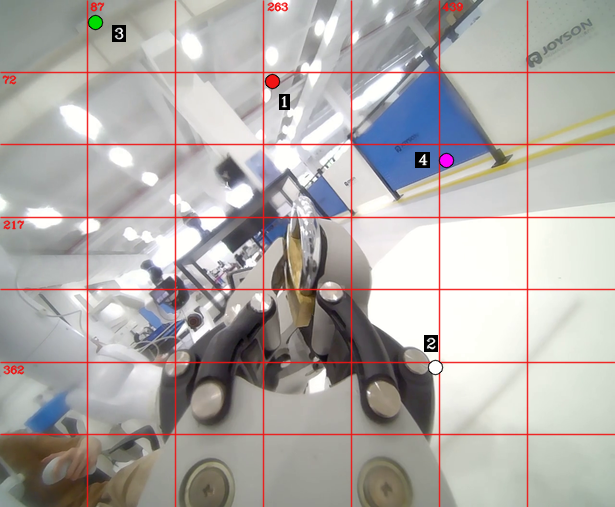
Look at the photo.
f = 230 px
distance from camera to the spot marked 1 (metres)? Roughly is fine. 4.7 meters.
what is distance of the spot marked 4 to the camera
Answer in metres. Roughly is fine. 2.4 meters.
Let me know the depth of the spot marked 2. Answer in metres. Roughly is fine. 0.3 meters.
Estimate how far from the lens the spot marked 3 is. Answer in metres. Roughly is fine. 2.1 meters.
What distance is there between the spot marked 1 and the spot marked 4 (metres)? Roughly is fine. 4.1 meters.
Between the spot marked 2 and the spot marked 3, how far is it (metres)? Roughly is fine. 4.0 meters.
